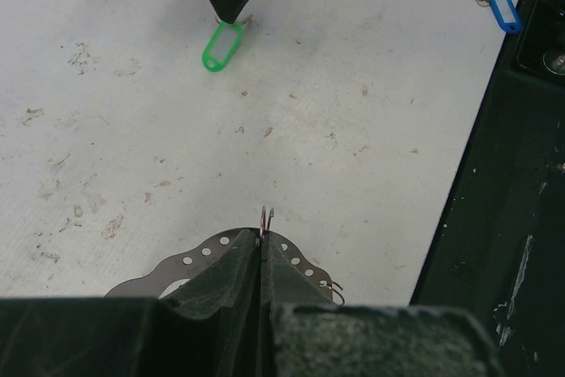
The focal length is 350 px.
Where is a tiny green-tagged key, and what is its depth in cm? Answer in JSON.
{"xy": [225, 40], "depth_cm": 32.1}
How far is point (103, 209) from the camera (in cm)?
27.7
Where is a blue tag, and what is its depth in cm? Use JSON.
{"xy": [510, 18], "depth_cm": 34.1}
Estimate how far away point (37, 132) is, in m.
0.300
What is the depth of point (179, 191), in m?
0.282
